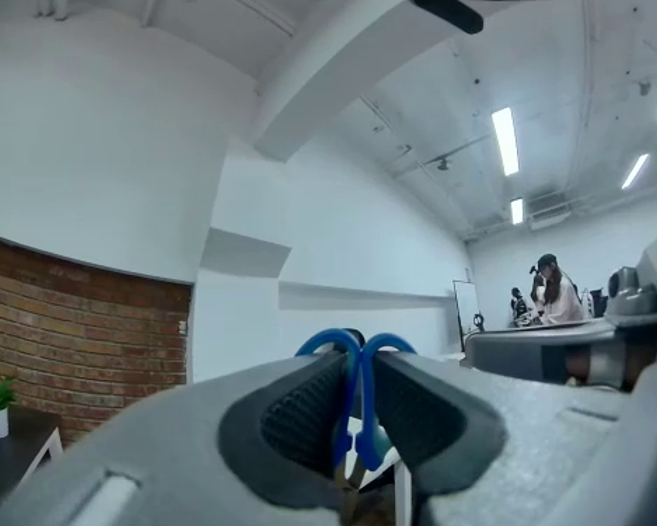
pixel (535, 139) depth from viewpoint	72.6 inches
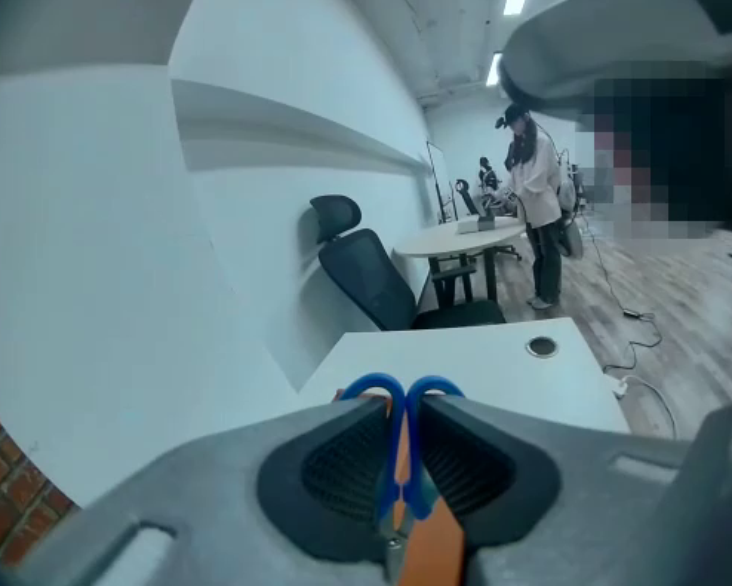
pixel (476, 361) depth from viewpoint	15.7 inches
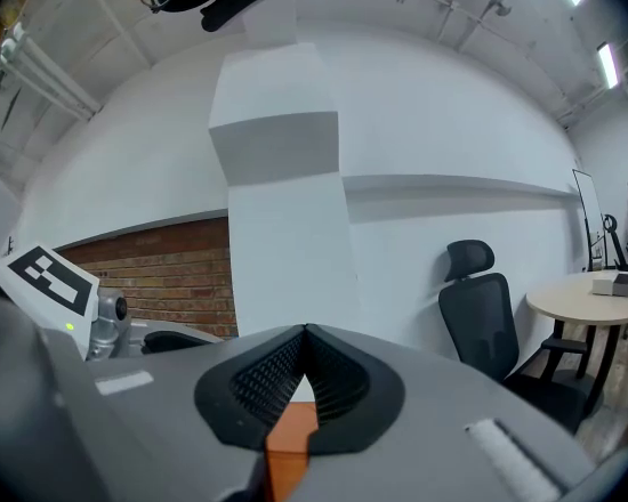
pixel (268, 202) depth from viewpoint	21.8 inches
